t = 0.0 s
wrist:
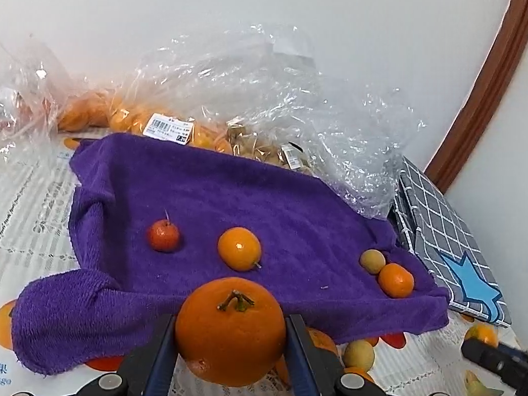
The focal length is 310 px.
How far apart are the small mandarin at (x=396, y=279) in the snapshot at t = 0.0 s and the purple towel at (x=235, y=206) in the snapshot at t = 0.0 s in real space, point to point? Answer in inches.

7.1 inches.

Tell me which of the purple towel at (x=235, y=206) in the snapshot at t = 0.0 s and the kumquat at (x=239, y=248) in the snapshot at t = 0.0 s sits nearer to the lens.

The kumquat.

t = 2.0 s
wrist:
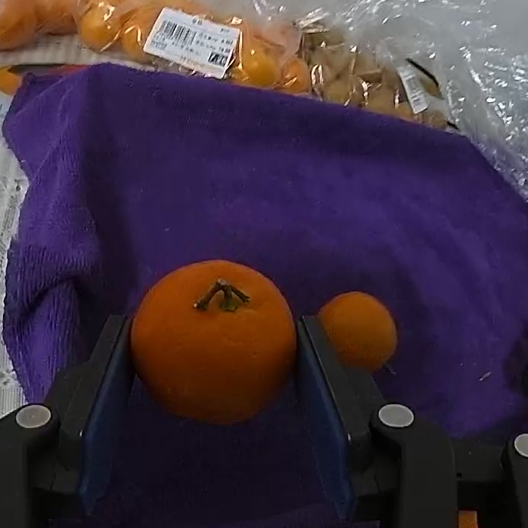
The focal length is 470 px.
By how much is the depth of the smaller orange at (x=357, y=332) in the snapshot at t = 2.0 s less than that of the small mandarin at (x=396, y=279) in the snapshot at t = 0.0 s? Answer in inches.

4.6 inches.

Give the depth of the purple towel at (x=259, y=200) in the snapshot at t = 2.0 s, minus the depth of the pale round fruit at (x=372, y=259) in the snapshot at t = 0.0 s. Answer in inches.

-2.8 inches.

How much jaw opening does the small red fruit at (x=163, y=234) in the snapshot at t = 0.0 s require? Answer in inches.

1.0 inches.

